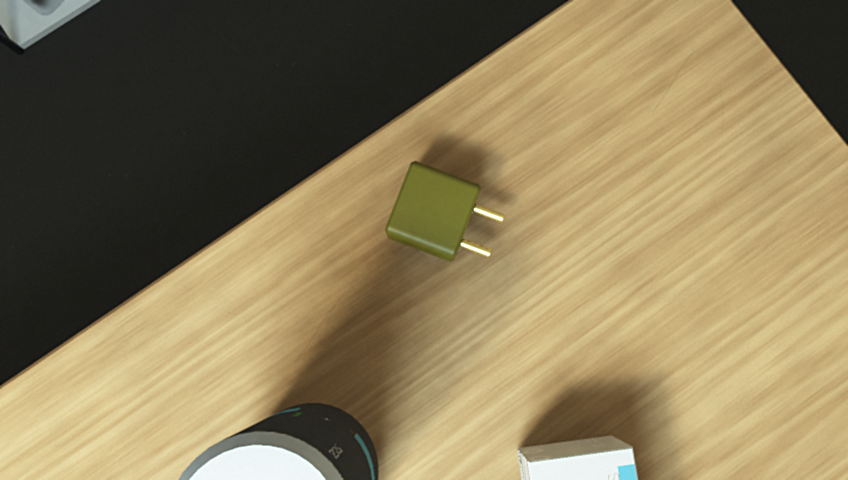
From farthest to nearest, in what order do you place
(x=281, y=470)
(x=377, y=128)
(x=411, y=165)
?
(x=377, y=128)
(x=411, y=165)
(x=281, y=470)

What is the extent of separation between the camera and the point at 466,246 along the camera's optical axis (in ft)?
1.19

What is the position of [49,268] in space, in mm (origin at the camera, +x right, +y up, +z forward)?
(-645, -49, 1249)

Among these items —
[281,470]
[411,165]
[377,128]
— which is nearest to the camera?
[281,470]

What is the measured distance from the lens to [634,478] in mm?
323

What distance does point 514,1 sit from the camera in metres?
1.31

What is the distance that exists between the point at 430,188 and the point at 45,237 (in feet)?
3.66

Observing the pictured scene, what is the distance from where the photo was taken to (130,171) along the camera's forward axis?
127.1 cm

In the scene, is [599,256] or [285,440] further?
[599,256]

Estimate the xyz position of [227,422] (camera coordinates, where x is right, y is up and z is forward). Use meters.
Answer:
(-0.099, -0.092, 0.366)

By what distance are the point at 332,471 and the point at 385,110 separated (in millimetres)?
1082

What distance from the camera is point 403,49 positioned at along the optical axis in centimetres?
129.9

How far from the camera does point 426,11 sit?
4.292 feet

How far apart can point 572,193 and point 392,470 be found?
0.17m

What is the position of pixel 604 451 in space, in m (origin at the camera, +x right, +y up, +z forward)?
(0.081, -0.095, 0.325)

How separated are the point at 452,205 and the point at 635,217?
3.93 inches

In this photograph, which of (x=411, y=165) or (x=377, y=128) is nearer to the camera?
(x=411, y=165)

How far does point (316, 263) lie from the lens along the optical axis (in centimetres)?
37.6

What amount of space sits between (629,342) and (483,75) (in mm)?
160

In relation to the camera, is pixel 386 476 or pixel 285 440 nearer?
pixel 285 440

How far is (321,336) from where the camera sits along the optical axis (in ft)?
1.22

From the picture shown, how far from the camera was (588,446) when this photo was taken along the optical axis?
0.34 m

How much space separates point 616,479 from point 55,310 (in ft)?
3.81
